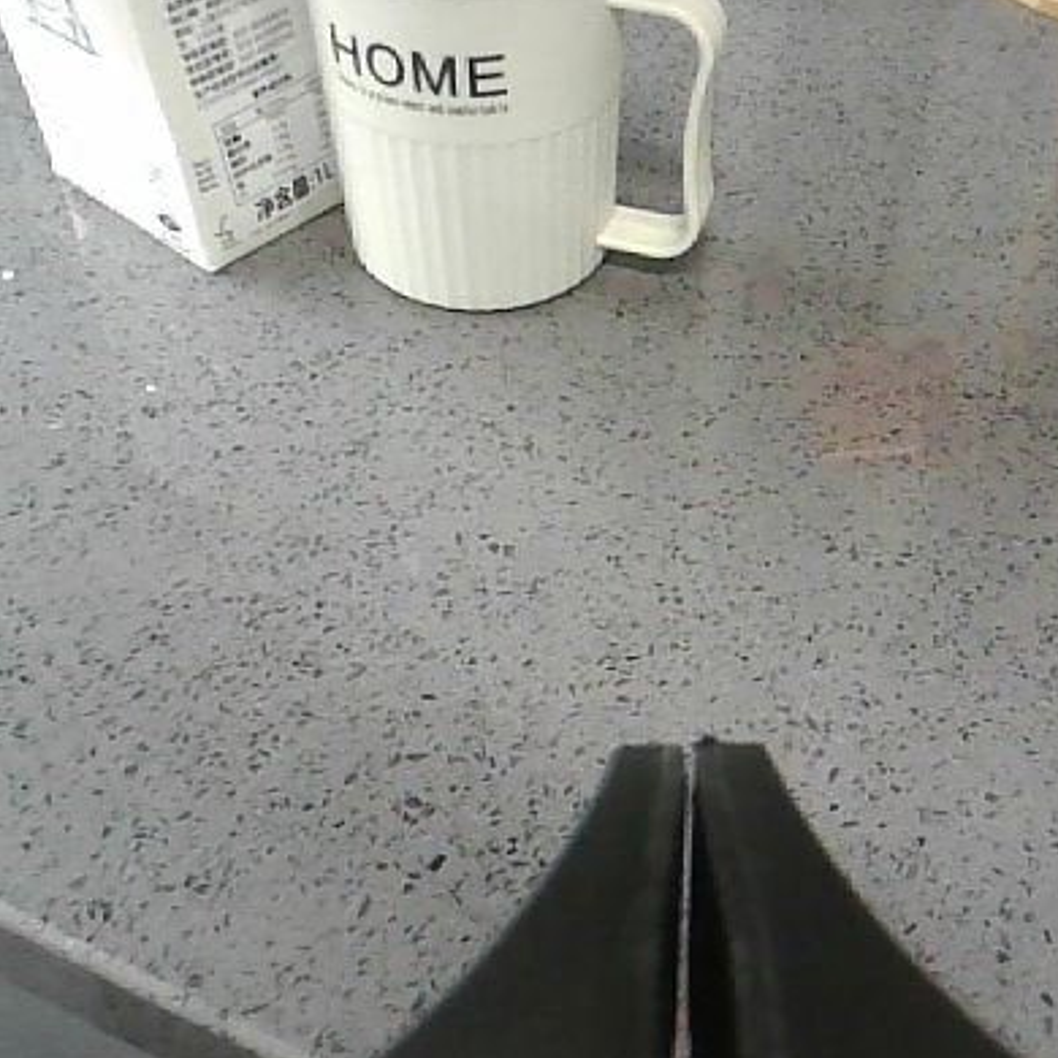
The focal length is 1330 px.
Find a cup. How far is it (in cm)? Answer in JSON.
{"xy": [465, 28], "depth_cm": 30.8}
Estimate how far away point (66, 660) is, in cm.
28.3
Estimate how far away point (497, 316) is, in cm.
36.9
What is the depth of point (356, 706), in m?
0.278
